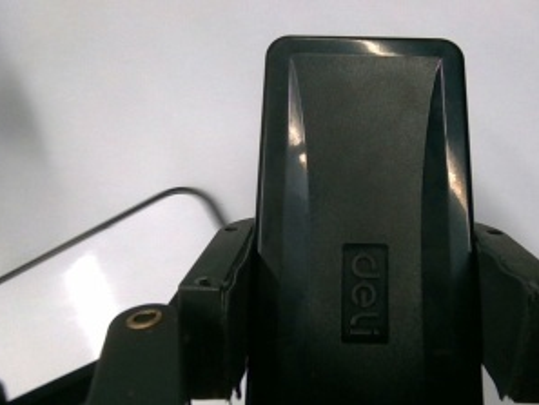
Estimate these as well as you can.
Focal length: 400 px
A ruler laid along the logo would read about 0.02 m.
